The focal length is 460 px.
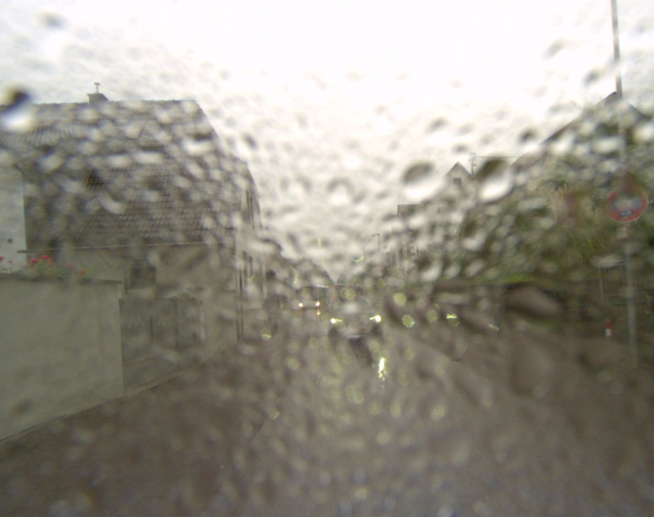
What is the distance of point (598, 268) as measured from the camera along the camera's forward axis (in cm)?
1224

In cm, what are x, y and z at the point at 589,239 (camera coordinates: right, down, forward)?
(766, -55, 1291)

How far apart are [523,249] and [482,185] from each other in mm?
23071

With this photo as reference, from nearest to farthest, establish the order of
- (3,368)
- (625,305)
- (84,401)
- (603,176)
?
(3,368)
(84,401)
(603,176)
(625,305)

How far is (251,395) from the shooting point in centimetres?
779

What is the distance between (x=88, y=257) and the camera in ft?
49.2

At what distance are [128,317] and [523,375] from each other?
22.4ft

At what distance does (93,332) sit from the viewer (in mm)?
6768

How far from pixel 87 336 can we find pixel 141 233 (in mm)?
8339

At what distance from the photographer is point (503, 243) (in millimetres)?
16238

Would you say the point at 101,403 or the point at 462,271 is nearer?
the point at 101,403

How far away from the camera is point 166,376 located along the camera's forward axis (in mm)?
9077

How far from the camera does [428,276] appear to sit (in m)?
37.5

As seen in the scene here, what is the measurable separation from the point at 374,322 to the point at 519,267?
5003 mm

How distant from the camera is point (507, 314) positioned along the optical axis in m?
13.3

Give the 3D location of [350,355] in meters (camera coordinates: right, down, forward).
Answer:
(0.68, 2.62, 12.16)

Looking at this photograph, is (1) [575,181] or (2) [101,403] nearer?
(2) [101,403]

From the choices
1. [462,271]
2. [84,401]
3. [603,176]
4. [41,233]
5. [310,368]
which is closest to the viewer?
[84,401]

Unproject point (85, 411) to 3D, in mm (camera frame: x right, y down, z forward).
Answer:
(-3284, 2119, 6380)

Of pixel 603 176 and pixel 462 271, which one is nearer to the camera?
pixel 603 176

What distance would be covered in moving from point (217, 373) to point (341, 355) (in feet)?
11.4

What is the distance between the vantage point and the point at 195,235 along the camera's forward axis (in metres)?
14.3

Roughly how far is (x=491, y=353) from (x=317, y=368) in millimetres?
4054
